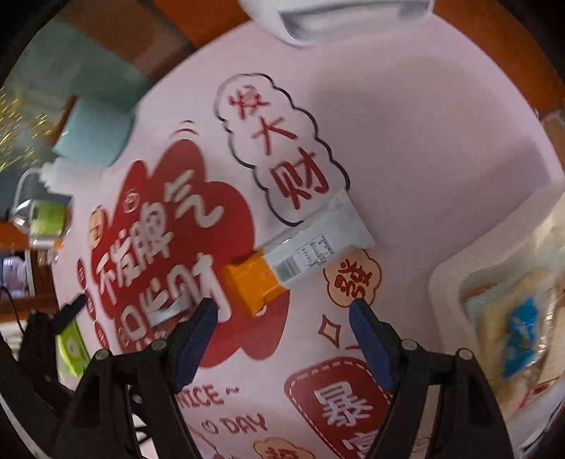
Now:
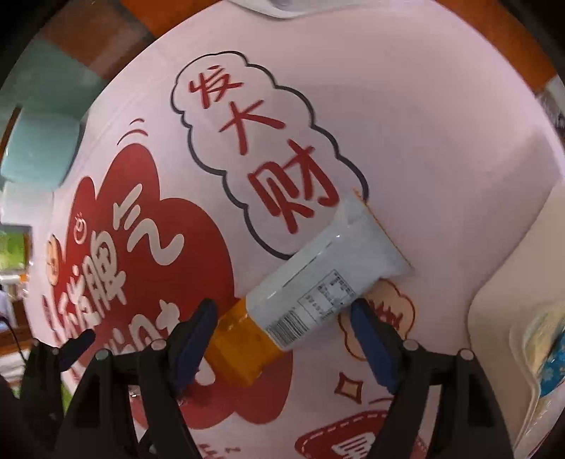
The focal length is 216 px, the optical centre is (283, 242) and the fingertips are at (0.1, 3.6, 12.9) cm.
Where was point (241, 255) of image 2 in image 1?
[261, 222]
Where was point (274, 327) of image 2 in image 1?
[279, 271]
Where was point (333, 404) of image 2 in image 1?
[317, 345]
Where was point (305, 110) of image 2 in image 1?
[312, 126]
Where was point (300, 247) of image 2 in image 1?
[300, 219]
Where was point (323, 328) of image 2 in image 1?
[312, 275]
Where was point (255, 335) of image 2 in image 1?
[264, 273]
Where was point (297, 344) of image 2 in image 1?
[293, 285]
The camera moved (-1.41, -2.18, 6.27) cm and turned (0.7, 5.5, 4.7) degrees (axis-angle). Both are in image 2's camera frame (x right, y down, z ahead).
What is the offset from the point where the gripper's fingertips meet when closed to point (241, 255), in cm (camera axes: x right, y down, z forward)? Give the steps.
Match in image 1: (261, 222)
Lens distortion: small
Corrected for the turn = (261, 222) rotated by (-0.7, -5.5, -4.7) degrees = (238, 227)
Disparity in y = 227 - 255 = -28 px
Pixels from centre = 227 - 242 = -15 px
Depth = (focal length × move down - pixels from centre × move ahead) / disparity = (216 × (-2.18) - (-15) × 6.27) / (-28) = (-470.88 - (-94.05)) / (-28) = -376.83 / (-28) = 13.5 cm
Right of the camera = (x - centre x) × depth / focal length = (241 - 283) × 13.5 / 216 = -2.6 cm
Down from the camera = (y - centre y) × depth / focal length = (255 - 242) × 13.5 / 216 = 0.8 cm
From the fingertips = (right, down, depth) - fingertips = (-2.6, 0.8, 13.5) - (0.1, 3.6, 12.9) = (-2.7, -2.8, 0.6) cm
Between the fingers? no
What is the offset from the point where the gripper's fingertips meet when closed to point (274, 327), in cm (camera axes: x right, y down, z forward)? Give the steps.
Match in image 1: (279, 271)
Lens distortion: too large to triangulate
Depth ≈ 11.0 cm
Right of the camera ≈ -0.4 cm
Down from the camera ≈ 4.6 cm
From the fingertips = (right, down, depth) - fingertips = (-0.4, 4.6, 11.0) - (0.1, 3.6, 12.9) = (-0.5, 1.0, -1.9) cm
Between the fingers? yes
